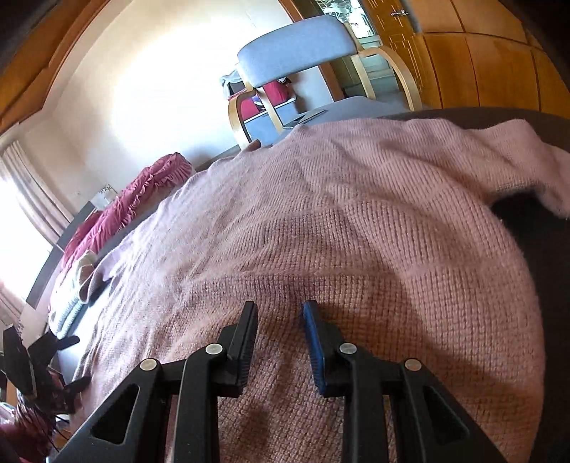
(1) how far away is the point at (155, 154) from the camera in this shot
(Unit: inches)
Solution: 96.9 inches.
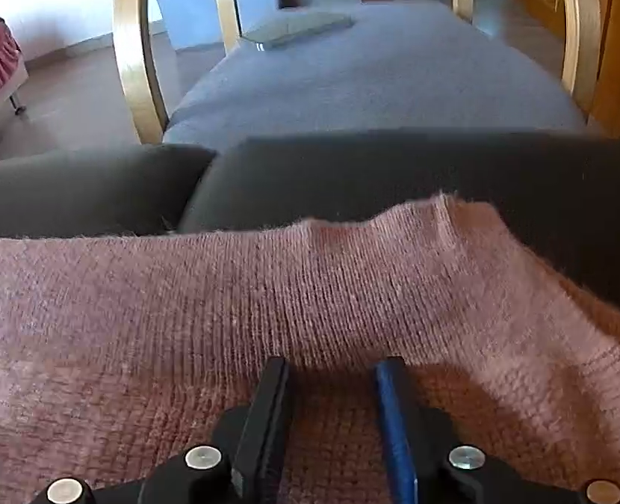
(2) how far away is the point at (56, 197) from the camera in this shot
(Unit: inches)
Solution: 9.9 inches.
